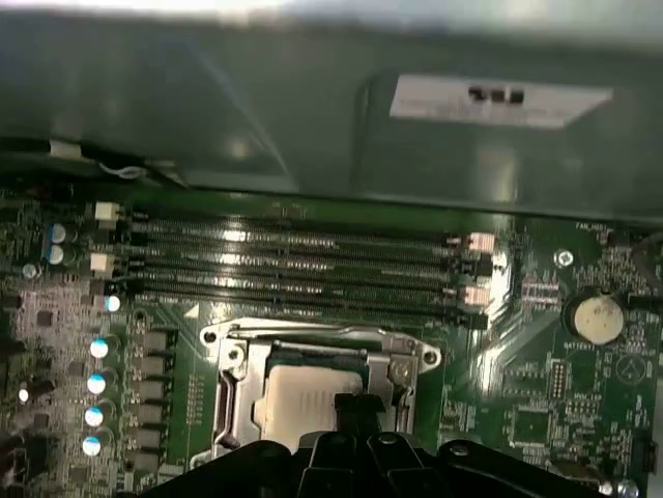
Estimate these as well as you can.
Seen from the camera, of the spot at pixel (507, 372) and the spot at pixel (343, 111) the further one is the spot at pixel (507, 372).
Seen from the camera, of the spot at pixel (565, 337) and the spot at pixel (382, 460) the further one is the spot at pixel (565, 337).
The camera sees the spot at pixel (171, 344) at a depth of 0.178m.
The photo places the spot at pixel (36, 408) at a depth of 0.182m.
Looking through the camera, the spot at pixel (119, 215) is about 0.166m away.
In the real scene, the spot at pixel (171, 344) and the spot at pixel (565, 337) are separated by 0.170m, point to point.
